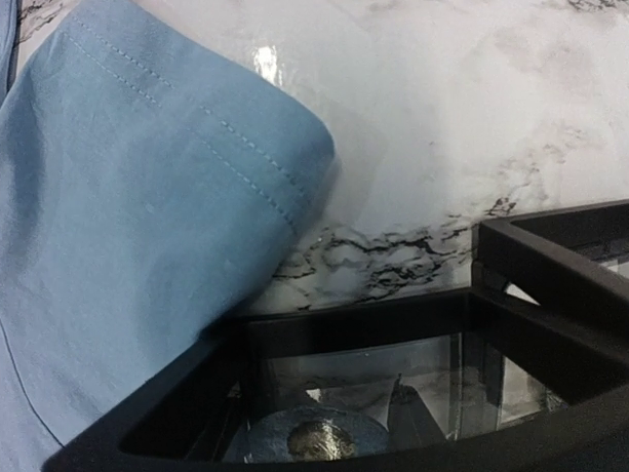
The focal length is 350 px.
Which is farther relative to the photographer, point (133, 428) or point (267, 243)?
point (267, 243)

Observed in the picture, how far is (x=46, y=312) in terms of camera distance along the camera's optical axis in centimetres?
9.8

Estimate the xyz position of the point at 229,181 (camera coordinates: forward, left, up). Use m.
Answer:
(0.079, 0.019, 0.013)

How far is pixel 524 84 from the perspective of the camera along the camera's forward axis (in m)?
0.09

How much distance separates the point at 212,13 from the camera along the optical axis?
0.297ft

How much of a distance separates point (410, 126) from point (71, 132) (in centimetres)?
10.4

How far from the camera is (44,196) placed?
9.4cm

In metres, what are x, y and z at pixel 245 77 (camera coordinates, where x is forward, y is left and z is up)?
(0.080, 0.017, 0.039)

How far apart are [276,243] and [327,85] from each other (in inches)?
1.83

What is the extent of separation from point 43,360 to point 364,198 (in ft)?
0.43

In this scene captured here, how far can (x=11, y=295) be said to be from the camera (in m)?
0.10

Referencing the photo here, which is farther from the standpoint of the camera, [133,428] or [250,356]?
[250,356]

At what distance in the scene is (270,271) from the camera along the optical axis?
8.6 centimetres

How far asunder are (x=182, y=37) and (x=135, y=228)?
5.9cm

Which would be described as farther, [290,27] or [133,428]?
[290,27]

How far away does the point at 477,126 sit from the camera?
92 millimetres

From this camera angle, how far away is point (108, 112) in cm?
9.1
